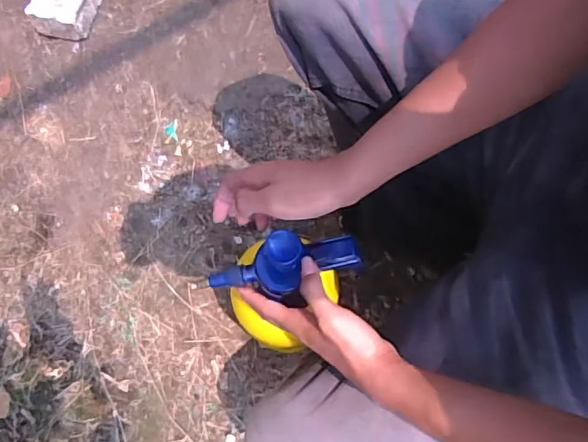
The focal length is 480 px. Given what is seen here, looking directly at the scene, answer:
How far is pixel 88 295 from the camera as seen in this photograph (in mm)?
744

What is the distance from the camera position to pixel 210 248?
0.769m

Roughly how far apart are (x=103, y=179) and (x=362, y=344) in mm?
589

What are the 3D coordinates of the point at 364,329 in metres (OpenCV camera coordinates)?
(0.055, 0.085, 0.393)

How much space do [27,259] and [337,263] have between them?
1.818 ft

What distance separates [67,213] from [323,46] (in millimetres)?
567

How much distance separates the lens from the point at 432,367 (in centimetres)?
42.8

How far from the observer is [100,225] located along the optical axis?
78.3cm

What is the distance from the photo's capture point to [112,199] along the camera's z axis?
31.26 inches

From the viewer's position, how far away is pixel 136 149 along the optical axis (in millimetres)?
829

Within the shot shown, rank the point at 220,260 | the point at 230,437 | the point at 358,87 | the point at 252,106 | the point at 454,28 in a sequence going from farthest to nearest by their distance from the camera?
the point at 252,106
the point at 220,260
the point at 230,437
the point at 358,87
the point at 454,28

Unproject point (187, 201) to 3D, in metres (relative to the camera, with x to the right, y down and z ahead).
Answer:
(-0.182, -0.033, 0.804)

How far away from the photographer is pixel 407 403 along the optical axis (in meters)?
0.367

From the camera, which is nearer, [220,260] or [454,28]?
[454,28]

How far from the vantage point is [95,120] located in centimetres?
84.9

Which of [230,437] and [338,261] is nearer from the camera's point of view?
[338,261]

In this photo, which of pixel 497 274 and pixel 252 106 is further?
pixel 252 106

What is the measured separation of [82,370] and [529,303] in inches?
23.81

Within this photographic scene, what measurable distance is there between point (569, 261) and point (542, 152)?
90mm

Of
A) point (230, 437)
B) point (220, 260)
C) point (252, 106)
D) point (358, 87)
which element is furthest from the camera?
point (252, 106)

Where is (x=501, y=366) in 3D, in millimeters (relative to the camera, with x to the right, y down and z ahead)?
(165, 116, 411)

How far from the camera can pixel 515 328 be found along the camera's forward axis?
0.414 m

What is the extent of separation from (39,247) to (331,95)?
1.884 feet
